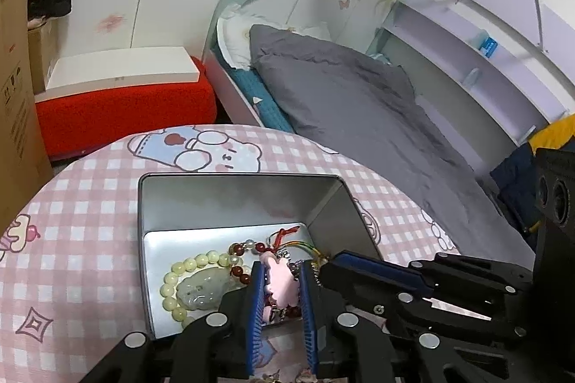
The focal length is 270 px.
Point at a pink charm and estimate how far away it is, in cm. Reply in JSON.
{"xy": [281, 285], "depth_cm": 11.7}
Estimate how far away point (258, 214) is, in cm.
20.8
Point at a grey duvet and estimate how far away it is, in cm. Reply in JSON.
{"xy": [343, 100], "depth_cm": 95.8}
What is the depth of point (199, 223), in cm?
19.3
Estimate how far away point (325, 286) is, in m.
0.13
